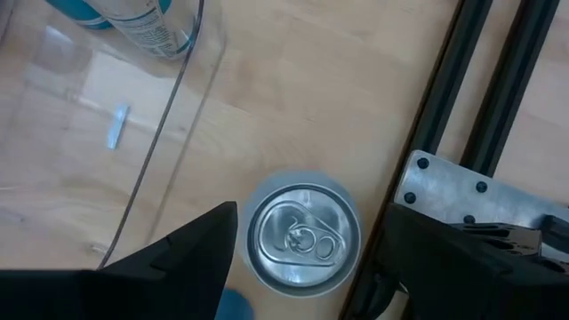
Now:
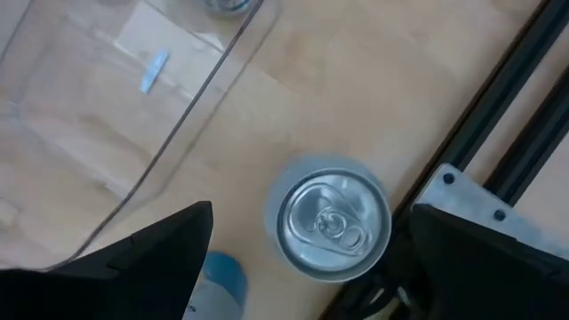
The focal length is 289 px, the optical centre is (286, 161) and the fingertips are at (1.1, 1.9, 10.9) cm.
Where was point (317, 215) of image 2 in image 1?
[285, 234]
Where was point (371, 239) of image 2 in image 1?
[344, 246]
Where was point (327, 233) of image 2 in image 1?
[299, 249]
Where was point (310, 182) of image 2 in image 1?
[272, 203]
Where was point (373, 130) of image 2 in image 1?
[342, 134]
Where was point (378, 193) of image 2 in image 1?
[340, 199]
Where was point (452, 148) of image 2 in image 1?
[420, 133]
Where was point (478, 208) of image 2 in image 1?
[458, 184]
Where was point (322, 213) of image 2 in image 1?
[290, 231]
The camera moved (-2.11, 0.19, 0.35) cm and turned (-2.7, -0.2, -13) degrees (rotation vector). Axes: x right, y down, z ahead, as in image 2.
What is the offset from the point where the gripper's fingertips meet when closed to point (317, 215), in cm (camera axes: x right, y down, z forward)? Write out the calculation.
In image 1: (285, 234)
Lens distortion: small
Corrected for the turn = (285, 234) rotated by (2.7, 0.2, 13) degrees = (271, 218)
Disparity in x = 271 - 317 = -46 px
Pixels from centre = 271 - 286 = -15 px
Depth = (focal length · move right - pixels from centre · move ahead) / disparity = (289 · (-2.11) - (-15) · 0.35) / (-46) = (-609.79 - (-5.25)) / (-46) = -604.54 / (-46) = 13.1 cm
Right of the camera = (x - centre x) · depth / focal length = (317 - 286) · 13.1 / 289 = 1.4 cm
Down from the camera = (y - centre y) · depth / focal length = (215 - 161) · 13.1 / 289 = 2.4 cm
From the fingertips = (right, down, depth) - fingertips = (1.4, 2.4, 13.1) - (1.1, 1.9, 10.9) = (0.3, 0.5, 2.2) cm
Between the fingers? no
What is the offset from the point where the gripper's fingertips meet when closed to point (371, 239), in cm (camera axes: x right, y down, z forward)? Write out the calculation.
In image 1: (344, 246)
Lens distortion: small
Corrected for the turn = (344, 246) rotated by (2.7, 0.2, 13) degrees = (325, 242)
Disparity in x = 325 - 371 = -46 px
Pixels from centre = 325 - 286 = 39 px
Depth = (focal length · move right - pixels from centre · move ahead) / disparity = (289 · (-2.11) - 39 · 0.35) / (-46) = (-609.79 - 13.65) / (-46) = -623.44 / (-46) = 13.6 cm
Right of the camera = (x - centre x) · depth / focal length = (371 - 286) · 13.6 / 289 = 4.0 cm
Down from the camera = (y - centre y) · depth / focal length = (239 - 161) · 13.6 / 289 = 3.7 cm
From the fingertips = (right, down, depth) - fingertips = (4.0, 3.7, 13.6) - (1.1, 1.9, 10.9) = (2.9, 1.8, 2.7) cm
Between the fingers? no
